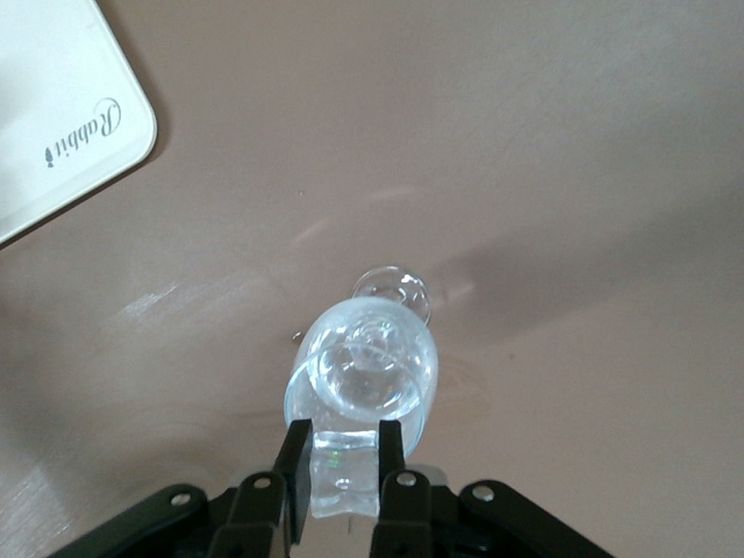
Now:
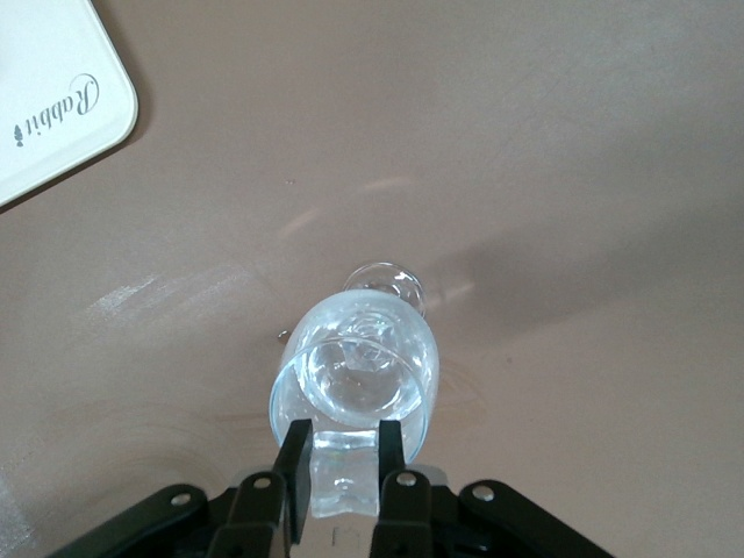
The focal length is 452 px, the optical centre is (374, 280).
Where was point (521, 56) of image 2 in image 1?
[515, 67]
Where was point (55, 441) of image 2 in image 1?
[89, 438]
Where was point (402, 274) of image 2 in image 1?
[407, 277]
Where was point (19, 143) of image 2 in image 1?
[49, 164]
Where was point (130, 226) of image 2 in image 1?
[153, 237]
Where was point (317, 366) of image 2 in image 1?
[328, 367]
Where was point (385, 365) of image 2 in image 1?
[389, 366]
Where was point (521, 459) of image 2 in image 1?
[525, 451]
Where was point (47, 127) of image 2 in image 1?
[74, 148]
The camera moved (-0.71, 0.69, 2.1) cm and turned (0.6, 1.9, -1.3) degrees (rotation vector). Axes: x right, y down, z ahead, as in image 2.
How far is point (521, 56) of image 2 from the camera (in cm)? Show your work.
Match in image 1: (515, 67)
Lens distortion: small
With the camera's turn undone = (515, 67) rotated by (-0.6, -1.9, 1.3) degrees = (503, 78)
Shift in y = 78 - 56 = 22 px
Pixels from centre = 78 - 280 = -202 px
Depth = (focal length * move down - pixels from centre * move ahead) / shift = (452 * 0.69 - (-202) * 2.1) / 22 = (311.88 - (-424.2)) / 22 = 736.08 / 22 = 33.5 cm
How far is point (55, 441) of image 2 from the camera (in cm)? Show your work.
Match in image 1: (89, 438)
Lens distortion: small
With the camera's turn undone = (89, 438) rotated by (-0.6, -1.9, 1.3) degrees = (63, 440)
Shift in x = 63 - 55 = 8 px, too small to triangulate
Estimated depth ≈ 41.6 cm
